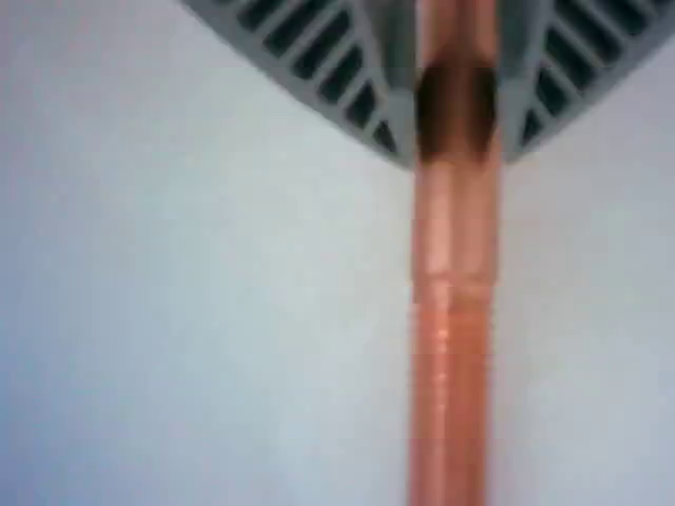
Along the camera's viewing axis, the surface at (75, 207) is 0.139 m out.
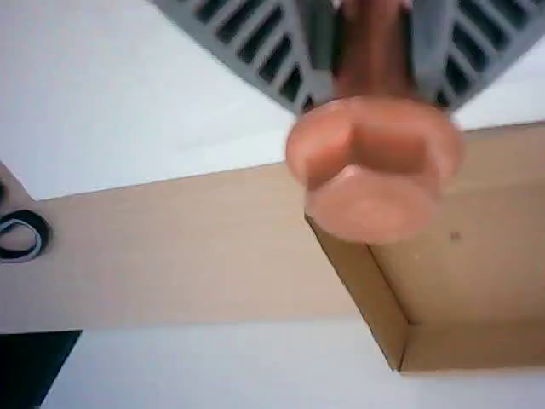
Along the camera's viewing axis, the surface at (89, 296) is 0.382 m out.
